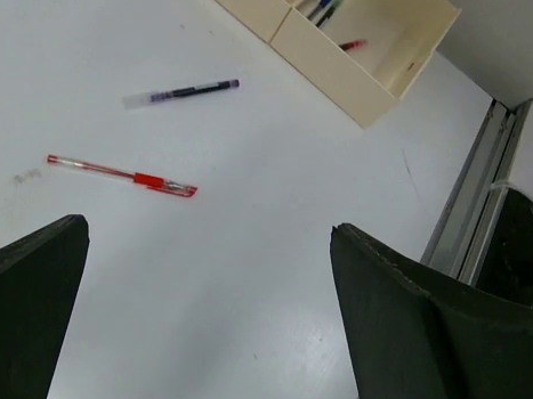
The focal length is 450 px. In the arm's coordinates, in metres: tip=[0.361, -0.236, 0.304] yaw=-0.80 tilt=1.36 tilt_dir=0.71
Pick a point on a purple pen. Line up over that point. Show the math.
Purple pen: pixel (150, 98)
Spot straight below the gripper: (120, 336)
Gap right in the image ≈ 0.003 m
Gap up in the image ≈ 0.250 m
Image right, in the arm's axes = (cos(yaw), sin(yaw)) = (cos(-0.80), sin(-0.80)) = (0.697, -0.717)
Image up, in the arm's axes = (-sin(yaw), cos(yaw)) = (0.717, 0.697)
Move = gap right · image right + gap up · image up = 0.003 · (0.697, -0.717) + 0.250 · (0.717, 0.697) = (0.181, 0.172) m
Goal = tip + move = (0.361, -0.236) + (0.181, 0.172) = (0.542, -0.064) m
Length of the move = √(0.181² + 0.172²) = 0.250 m
Already lined up (within 0.02 m)? 0.250 ≥ 0.02, so no
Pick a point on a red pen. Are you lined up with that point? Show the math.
Red pen: pixel (158, 184)
Spot straight below the gripper: (120, 336)
Gap right in the image ≈ 0.020 m
Gap up in the image ≈ 0.147 m
Image right, in the arm's axes = (cos(yaw), sin(yaw)) = (cos(-0.80), sin(-0.80)) = (0.697, -0.717)
Image up, in the arm's axes = (-sin(yaw), cos(yaw)) = (0.717, 0.697)
Move = gap right · image right + gap up · image up = 0.020 · (0.697, -0.717) + 0.147 · (0.717, 0.697) = (0.119, 0.088) m
Goal = tip + move = (0.361, -0.236) + (0.119, 0.088) = (0.480, -0.148) m
Length of the move = √(0.119² + 0.088²) = 0.148 m
Lined up (within 0.02 m)? 0.148 ≥ 0.02, so no
